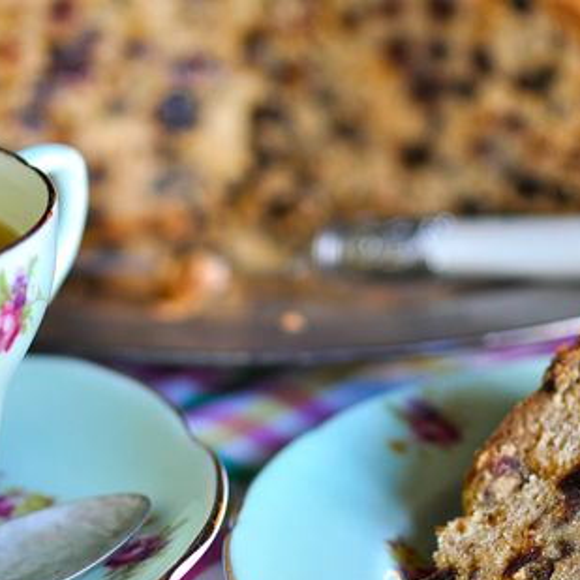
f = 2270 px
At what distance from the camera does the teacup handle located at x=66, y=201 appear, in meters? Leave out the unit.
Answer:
0.474
